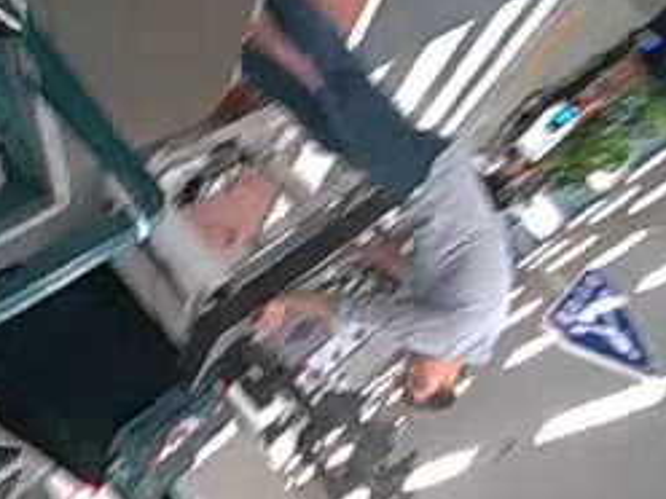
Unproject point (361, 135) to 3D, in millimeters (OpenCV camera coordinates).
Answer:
(77, -325, 1670)

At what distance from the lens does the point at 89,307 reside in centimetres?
232.2

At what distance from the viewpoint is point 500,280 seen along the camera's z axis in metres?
1.77

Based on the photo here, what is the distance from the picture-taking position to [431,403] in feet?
6.51

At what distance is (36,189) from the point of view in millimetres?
399

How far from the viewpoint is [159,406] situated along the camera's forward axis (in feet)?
7.46

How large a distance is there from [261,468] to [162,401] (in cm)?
408.3

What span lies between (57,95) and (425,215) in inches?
59.51

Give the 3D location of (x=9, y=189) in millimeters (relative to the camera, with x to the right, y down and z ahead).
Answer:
(-228, -43, 397)

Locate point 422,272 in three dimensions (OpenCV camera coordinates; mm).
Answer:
(271, 71, 1803)

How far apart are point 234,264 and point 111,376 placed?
725 mm

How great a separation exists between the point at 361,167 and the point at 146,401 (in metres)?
1.29

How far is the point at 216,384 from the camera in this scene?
2325mm

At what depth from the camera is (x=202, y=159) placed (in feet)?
7.29

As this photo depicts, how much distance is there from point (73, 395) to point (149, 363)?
30.7cm

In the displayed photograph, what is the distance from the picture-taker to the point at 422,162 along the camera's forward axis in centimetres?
164.3

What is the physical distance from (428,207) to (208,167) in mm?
974

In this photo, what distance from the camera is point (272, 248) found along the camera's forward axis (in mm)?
2219
